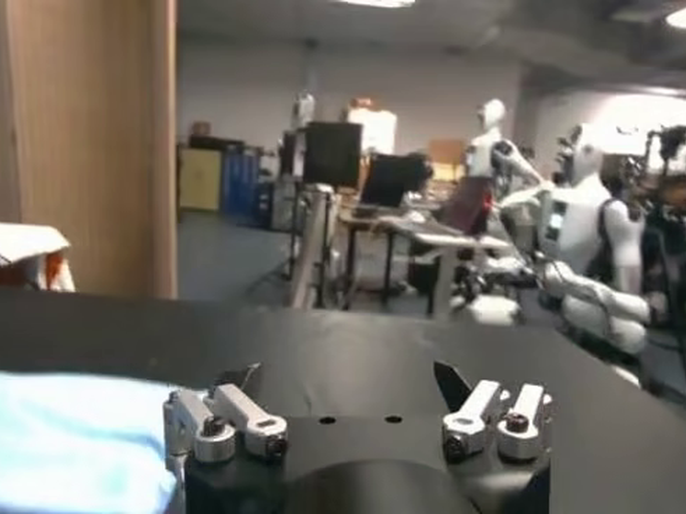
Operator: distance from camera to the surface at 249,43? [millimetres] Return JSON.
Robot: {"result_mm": 6426}
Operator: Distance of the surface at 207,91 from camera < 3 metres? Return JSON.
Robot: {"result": false}
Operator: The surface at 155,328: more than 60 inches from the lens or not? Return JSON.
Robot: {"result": false}
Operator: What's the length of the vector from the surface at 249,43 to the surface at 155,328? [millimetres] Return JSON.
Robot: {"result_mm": 6648}
